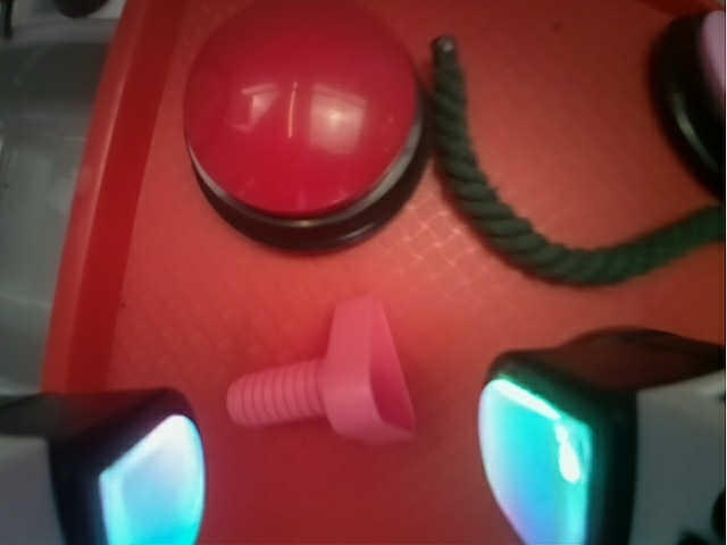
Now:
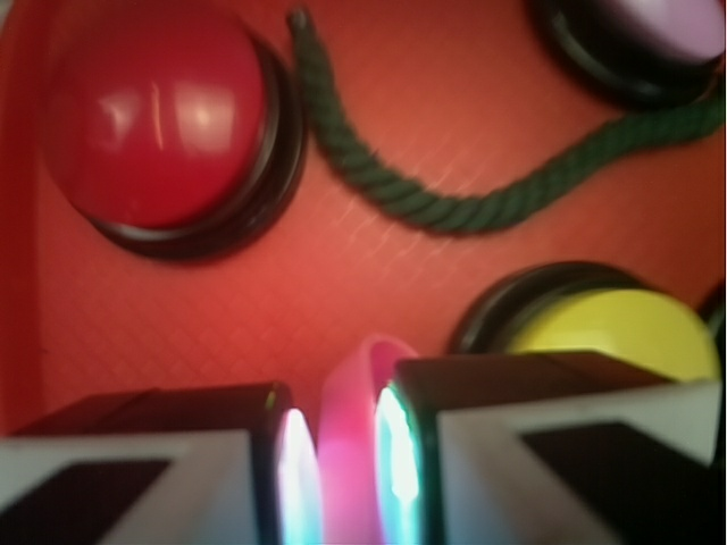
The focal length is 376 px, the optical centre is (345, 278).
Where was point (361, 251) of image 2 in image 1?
[458, 277]
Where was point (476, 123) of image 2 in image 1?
[590, 179]
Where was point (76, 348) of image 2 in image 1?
[157, 309]
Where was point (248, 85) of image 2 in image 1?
[405, 99]
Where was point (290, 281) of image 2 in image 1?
[382, 291]
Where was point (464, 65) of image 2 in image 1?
[588, 122]
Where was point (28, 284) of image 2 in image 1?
[124, 237]
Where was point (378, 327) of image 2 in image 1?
[459, 354]
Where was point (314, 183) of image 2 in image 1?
[424, 202]
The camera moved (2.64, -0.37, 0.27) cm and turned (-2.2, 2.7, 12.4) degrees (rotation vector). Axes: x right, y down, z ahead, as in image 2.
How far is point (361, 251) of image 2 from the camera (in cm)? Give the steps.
Same point in image 1: (458, 277)
Lens distortion: small
With the camera's turn undone = (458, 277) rotated by (2.2, -2.7, -12.4) degrees = (435, 241)
Shift in x = 435 - 361 = 74 px
Pixels from centre = 435 - 345 = 90 px
Depth = (focal length * move right - pixels from centre * move ahead) / shift = (376 * 2.64 - 90 * 0.27) / 74 = (992.64 - 24.3) / 74 = 968.34 / 74 = 13.1 cm
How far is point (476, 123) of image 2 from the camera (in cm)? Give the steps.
Same point in image 1: (590, 179)
Lens distortion: too large to triangulate
Depth by eye ~ 13.1 cm
